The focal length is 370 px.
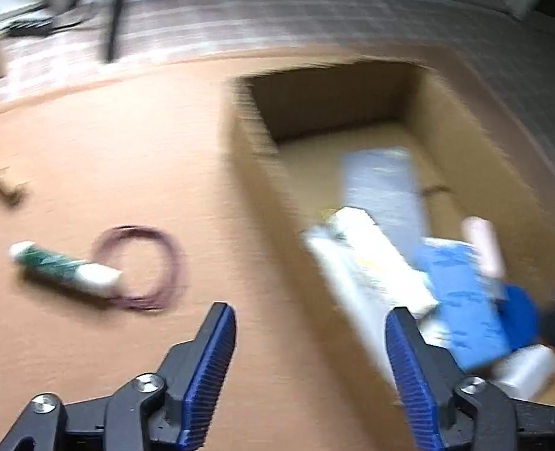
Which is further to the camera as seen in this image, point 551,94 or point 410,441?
point 551,94

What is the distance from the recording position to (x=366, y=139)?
0.285 metres

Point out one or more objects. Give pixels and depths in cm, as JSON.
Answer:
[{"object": "small wooden clip", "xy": [3, 184], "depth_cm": 19.9}, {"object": "green-and-white tube", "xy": [66, 270], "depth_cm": 18.1}, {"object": "brown mat", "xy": [9, 334], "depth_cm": 16.8}, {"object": "cardboard box", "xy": [260, 142], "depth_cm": 18.6}]

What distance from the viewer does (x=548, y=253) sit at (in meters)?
0.211

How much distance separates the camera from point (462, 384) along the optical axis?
7.4cm

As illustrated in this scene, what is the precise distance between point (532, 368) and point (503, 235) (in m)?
0.108

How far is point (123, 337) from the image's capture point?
0.185 m

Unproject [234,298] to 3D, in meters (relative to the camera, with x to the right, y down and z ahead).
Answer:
(-0.025, 0.042, 0.209)

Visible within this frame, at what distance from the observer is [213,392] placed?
3.57 inches

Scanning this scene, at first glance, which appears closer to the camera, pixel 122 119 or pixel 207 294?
pixel 207 294

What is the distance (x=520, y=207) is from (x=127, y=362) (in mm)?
275

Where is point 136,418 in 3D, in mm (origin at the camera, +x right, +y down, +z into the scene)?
(-30, 41, 67)

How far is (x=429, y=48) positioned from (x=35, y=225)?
46.3 centimetres

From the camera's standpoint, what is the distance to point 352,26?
0.397 m

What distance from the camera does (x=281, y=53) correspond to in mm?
330

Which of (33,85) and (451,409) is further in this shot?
(33,85)

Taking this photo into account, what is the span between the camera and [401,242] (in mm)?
217

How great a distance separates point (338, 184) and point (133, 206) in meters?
0.140
